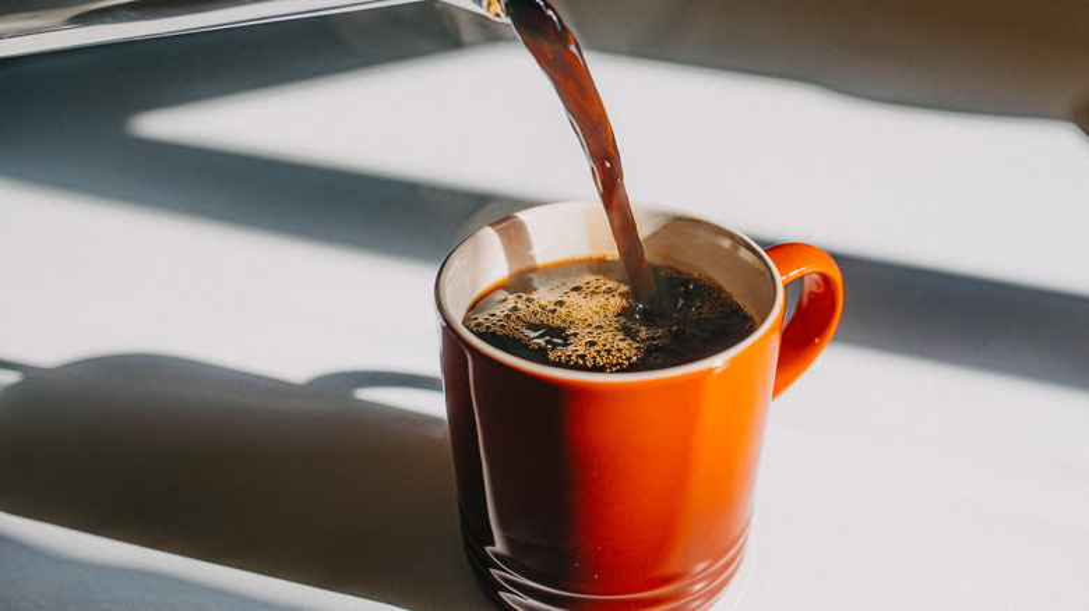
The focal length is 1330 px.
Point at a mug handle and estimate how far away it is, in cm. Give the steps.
Location: (807, 307)
Edge pixels: (785, 389), (813, 246)
Size in the image = √((813 - 785)² + (389 - 246)²) = 146 px
True size ≈ 4.0 cm
Depth = focal length · true size / size in the image = 1330 · 4.0 / 146 = 36.4 cm
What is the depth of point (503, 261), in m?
0.36
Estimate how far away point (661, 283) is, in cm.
36.8
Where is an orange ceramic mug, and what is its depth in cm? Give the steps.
Location: (620, 434)
Edge pixels: (511, 607), (729, 230)
Size in the image = √((729 - 511)² + (607 - 230)²) = 435 px
True size ≈ 10.5 cm
Depth = focal length · true size / size in the image = 1330 · 10.5 / 435 = 32.1 cm
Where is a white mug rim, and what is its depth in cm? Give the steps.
Location: (613, 375)
Edge pixels: (440, 314), (781, 303)
Size in the image = √((781 - 440)² + (314 - 303)²) = 341 px
True size ≈ 7.8 cm
Depth = focal length · true size / size in the image = 1330 · 7.8 / 341 = 30.4 cm
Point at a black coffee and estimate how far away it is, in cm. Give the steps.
Location: (606, 317)
Edge pixels: (467, 314), (754, 322)
Size in the image = √((754 - 467)² + (322 - 314)²) = 287 px
True size ≈ 7.7 cm
Depth = focal length · true size / size in the image = 1330 · 7.7 / 287 = 35.7 cm
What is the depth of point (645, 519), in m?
0.32
